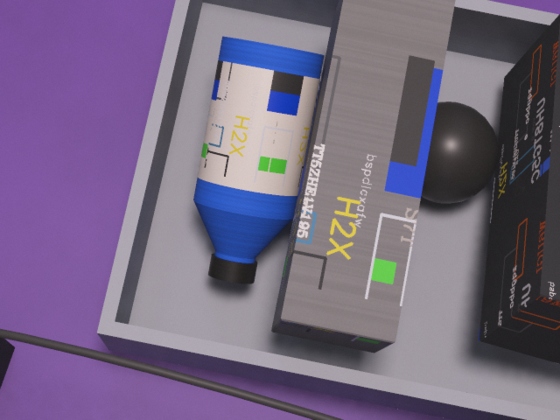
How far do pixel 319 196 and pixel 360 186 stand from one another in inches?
0.95

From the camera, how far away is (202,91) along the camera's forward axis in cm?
84.8

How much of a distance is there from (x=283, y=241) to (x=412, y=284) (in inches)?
3.57

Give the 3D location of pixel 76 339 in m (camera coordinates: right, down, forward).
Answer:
(-0.133, 0.084, 0.805)

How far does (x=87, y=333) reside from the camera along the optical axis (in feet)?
2.646

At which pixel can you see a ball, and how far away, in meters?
(458, 154), 0.775 meters

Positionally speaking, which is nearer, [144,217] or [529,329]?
[529,329]

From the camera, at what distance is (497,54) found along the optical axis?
85.2 centimetres

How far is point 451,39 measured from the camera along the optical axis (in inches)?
33.19

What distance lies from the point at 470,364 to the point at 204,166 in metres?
0.219

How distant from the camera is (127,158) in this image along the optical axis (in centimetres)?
83.7

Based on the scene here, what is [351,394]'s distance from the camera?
775 mm

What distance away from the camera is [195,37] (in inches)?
33.77

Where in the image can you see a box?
(364, 173)

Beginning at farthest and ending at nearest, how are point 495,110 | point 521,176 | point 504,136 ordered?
point 495,110 > point 504,136 > point 521,176

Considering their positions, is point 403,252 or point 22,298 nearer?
point 403,252

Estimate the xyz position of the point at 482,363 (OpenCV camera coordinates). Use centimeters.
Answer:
(13.3, 10.1, 80.8)

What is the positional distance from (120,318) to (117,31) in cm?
21.8

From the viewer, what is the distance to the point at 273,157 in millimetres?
749
